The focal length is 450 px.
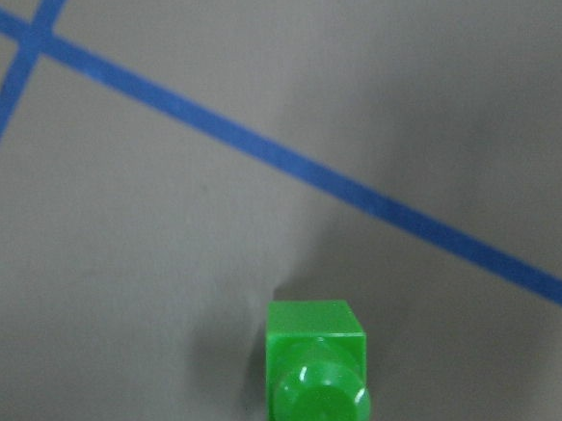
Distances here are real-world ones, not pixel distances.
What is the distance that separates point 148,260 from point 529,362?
0.552ft

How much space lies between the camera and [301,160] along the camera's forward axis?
0.626ft

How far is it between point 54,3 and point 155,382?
16.8cm

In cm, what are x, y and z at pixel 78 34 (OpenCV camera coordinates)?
(-8.6, -7.5, 19.0)

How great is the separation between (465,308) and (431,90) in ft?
0.312

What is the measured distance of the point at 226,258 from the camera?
0.189 meters

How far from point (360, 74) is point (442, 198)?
0.064 metres

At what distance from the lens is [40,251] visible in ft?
0.614

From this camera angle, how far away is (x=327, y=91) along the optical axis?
0.629ft

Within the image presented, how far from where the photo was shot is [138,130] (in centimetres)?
18.9

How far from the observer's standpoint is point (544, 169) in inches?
7.60

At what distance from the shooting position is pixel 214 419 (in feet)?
0.614

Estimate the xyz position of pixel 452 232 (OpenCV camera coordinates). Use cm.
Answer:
(7.3, 1.0, 19.1)

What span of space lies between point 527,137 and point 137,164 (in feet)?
0.551

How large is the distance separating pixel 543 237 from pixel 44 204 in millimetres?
213

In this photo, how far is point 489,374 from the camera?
0.624ft

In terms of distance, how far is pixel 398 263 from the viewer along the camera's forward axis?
0.190 m

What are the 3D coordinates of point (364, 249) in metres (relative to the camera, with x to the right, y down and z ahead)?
(0.036, 0.016, 0.190)
